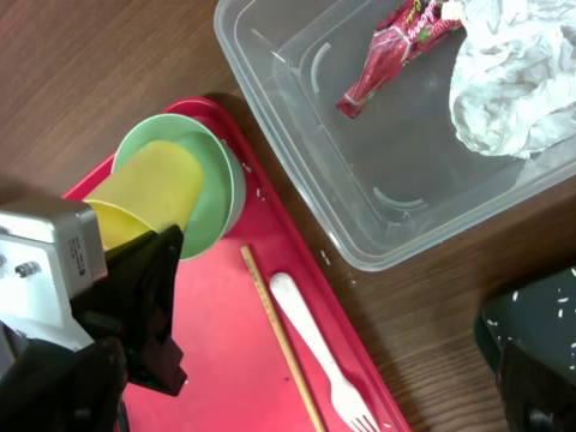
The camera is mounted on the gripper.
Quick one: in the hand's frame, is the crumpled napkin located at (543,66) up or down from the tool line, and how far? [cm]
5.5 cm up
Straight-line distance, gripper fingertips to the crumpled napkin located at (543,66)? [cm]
25.3 cm
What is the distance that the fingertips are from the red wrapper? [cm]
24.6 cm
